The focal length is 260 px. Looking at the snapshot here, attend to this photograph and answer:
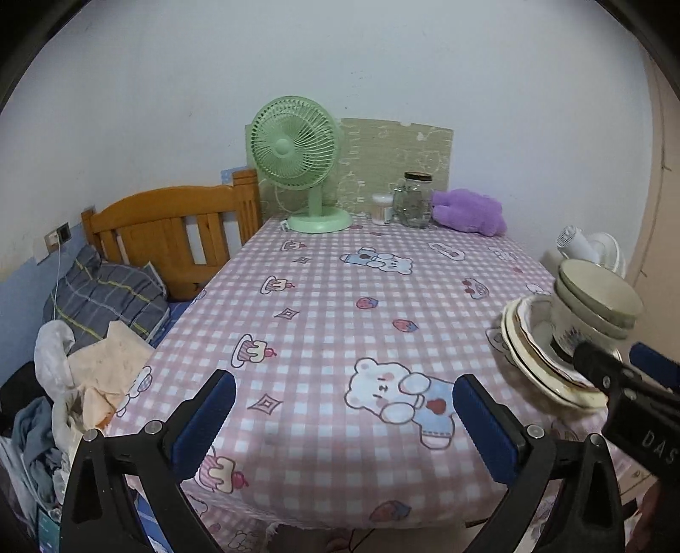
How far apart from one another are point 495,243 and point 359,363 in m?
0.54

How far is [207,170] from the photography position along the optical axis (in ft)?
2.21

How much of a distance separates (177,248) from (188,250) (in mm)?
51

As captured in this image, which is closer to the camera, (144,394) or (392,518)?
(392,518)

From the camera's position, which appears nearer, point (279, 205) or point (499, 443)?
point (499, 443)

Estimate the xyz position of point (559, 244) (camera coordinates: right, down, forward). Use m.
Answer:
(0.666, -0.161, 0.590)

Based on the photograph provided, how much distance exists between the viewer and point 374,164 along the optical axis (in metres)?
0.66

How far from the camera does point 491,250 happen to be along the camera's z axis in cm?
54.8

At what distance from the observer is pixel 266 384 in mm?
249

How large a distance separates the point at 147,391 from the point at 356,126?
73.3 centimetres

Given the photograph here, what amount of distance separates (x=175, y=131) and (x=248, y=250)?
567 millimetres

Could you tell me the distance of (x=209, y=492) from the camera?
0.481 ft

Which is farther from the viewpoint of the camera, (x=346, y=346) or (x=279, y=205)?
(x=279, y=205)

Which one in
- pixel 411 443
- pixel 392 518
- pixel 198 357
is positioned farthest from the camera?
pixel 198 357

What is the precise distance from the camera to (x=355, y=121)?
59.3 cm

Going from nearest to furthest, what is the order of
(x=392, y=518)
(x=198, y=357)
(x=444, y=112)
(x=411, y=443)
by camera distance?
1. (x=392, y=518)
2. (x=411, y=443)
3. (x=198, y=357)
4. (x=444, y=112)

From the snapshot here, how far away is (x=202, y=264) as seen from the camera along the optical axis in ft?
2.80

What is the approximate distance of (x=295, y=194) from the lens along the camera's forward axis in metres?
0.72

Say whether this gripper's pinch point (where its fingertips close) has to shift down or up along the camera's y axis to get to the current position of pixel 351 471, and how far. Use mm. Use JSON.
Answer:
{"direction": "down", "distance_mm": 105}

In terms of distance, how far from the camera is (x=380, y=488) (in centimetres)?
16.2

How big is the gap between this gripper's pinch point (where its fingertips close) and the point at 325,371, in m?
0.14

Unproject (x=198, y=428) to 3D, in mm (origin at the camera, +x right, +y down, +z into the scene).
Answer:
(-48, 43, 69)

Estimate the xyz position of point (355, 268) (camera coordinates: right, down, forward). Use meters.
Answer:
(0.022, -0.050, 0.453)

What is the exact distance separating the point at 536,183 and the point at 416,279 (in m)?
0.64

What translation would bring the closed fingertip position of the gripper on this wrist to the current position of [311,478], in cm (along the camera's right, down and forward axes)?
(-2.5, 10.8, 3.9)

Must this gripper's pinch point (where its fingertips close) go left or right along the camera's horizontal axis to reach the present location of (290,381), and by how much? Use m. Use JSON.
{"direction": "left", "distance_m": 0.054}

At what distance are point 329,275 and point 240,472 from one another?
32.8cm
